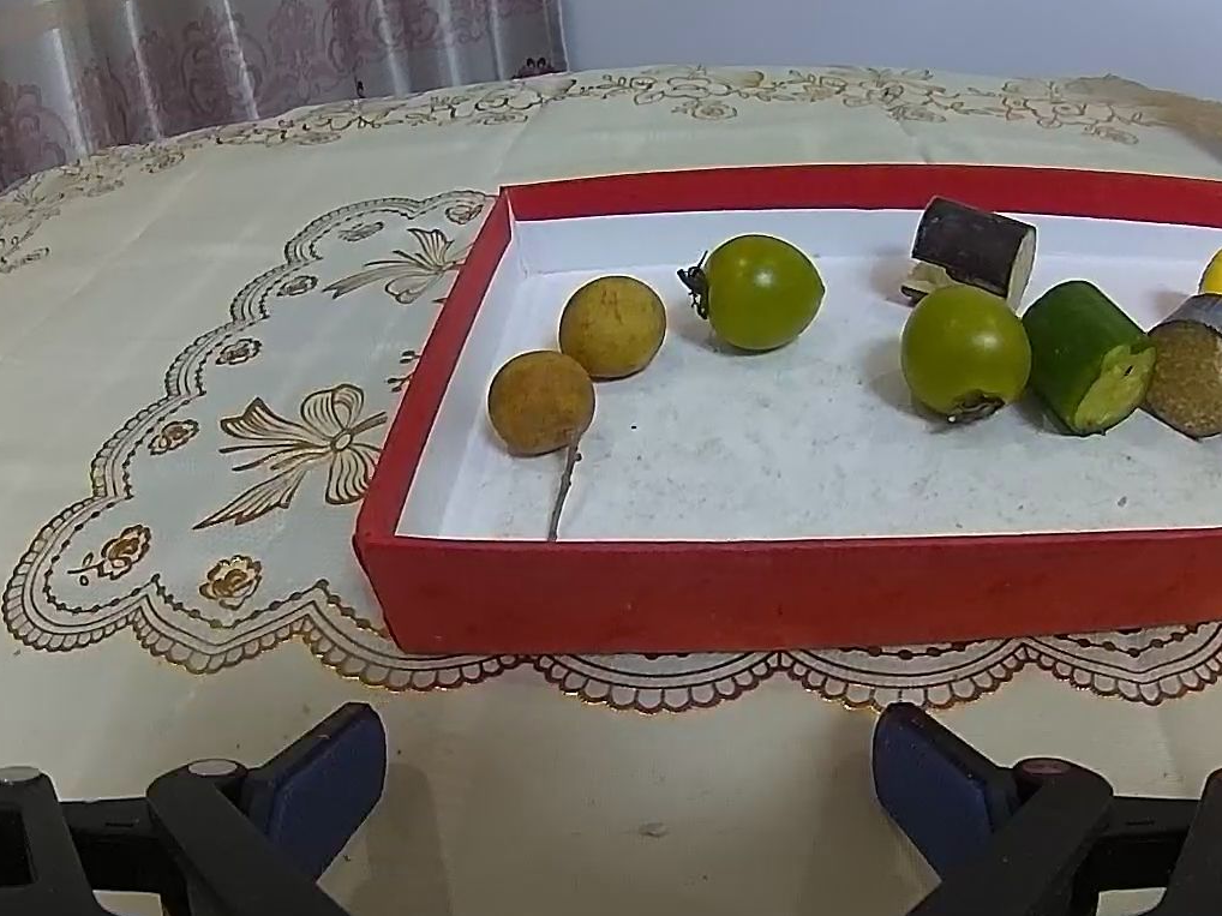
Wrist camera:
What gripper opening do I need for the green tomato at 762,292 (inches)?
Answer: Approx. 1.4in.
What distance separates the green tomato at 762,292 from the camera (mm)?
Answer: Approx. 247mm.
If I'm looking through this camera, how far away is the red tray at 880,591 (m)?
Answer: Approx. 0.164m.
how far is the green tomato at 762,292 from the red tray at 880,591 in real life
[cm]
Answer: Approx. 11.3cm.
